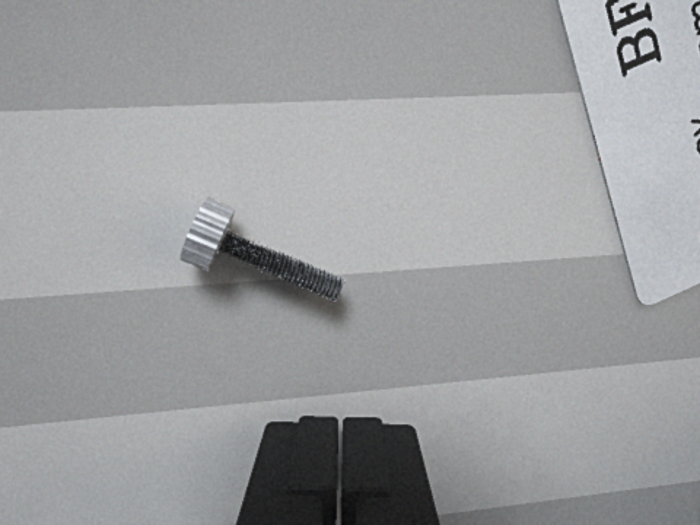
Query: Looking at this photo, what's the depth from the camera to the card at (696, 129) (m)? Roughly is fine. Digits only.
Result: 0.10
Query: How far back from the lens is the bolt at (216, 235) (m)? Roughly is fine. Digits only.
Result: 0.08
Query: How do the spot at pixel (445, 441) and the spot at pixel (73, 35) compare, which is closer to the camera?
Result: spot at pixel (73, 35)
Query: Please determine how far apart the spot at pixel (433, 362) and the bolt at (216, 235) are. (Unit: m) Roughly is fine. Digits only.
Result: 0.05
